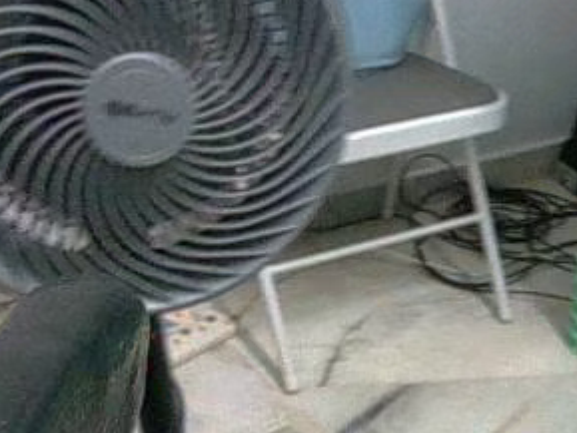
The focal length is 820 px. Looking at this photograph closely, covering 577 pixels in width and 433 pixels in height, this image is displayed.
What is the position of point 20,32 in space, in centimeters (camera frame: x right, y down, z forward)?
(-13.8, -9.4, 44.1)

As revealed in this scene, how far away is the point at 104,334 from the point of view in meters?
0.085

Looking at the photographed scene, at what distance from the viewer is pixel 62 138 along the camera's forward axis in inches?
18.06

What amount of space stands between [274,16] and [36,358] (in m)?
0.424

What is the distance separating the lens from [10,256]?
0.472m

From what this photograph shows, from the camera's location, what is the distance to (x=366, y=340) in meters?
1.316

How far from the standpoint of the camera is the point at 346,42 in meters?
0.493

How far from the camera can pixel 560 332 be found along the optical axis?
132.2cm

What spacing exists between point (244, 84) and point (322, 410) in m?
0.791

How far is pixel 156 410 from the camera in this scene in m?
0.709

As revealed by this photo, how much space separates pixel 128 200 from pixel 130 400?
39.9cm

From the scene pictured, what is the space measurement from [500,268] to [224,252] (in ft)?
3.017

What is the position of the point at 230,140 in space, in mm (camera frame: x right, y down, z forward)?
(-34, -44, 491)

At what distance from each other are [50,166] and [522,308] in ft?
3.527

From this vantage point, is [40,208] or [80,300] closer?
[80,300]

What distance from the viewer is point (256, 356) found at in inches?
50.91

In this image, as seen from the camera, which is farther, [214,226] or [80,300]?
[214,226]

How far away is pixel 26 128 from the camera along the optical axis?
17.96 inches

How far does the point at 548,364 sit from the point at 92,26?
1013 mm

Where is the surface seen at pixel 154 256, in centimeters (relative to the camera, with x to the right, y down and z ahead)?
(-8.1, 2.6, 50.1)
